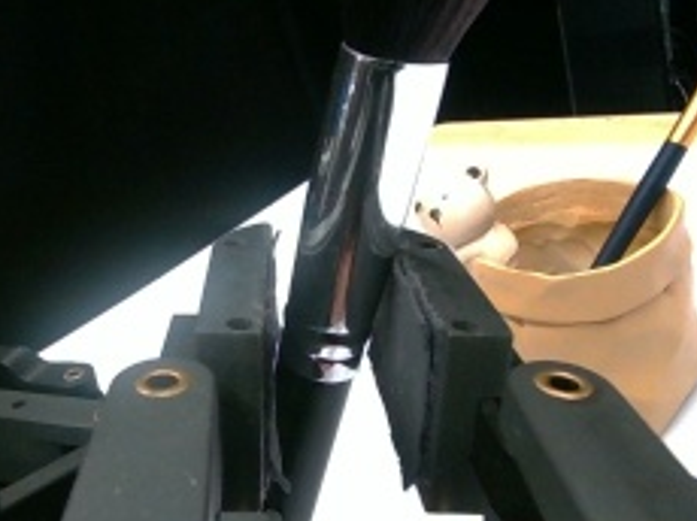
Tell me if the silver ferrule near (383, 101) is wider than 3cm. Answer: no
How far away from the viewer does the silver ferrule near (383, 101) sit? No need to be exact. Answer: Somewhere near 8cm.
